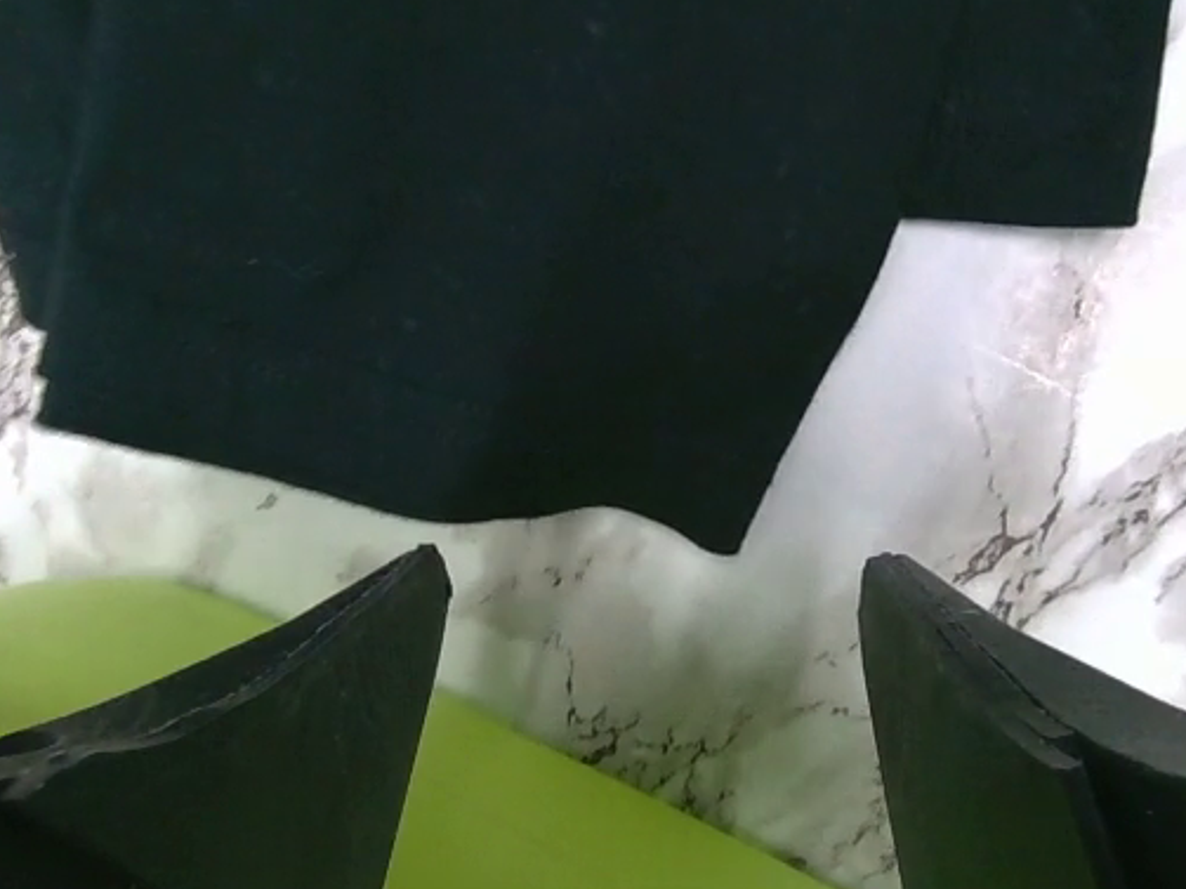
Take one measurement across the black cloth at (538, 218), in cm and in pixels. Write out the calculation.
Physical size ≈ 19.5 cm
Opposite edges: (1, 218), (1132, 218)
Size in pixels = 1132 - 1 = 1131 px
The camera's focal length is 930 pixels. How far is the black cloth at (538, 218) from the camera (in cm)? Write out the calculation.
Distance = focal length * physical size / size in pixels = 930 * 19.5 / 1131 = 16.0 cm
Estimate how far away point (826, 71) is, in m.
0.144
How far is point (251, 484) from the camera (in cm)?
19.8
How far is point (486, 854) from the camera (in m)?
0.153
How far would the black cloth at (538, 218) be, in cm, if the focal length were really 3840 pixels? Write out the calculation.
Distance = focal length * physical size / size in pixels = 3840 * 19.5 / 1131 = 66.2 cm
